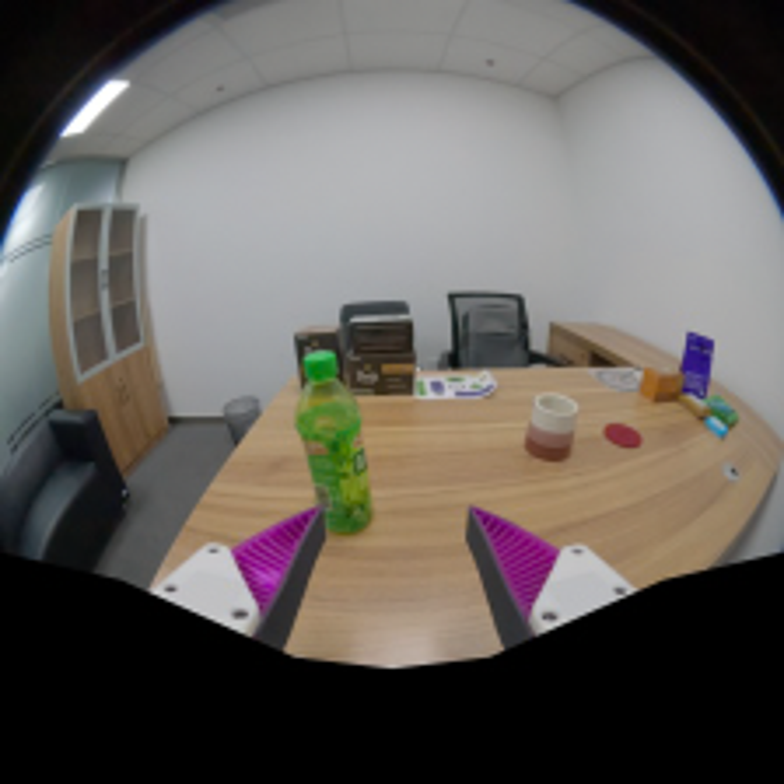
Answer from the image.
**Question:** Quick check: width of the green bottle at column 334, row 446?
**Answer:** It's about 5cm across.

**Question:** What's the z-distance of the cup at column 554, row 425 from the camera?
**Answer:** Approximately 39cm.

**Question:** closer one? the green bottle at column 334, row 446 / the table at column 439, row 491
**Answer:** Looks like the green bottle.

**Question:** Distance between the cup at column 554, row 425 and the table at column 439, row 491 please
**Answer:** Around 19cm, point to point.

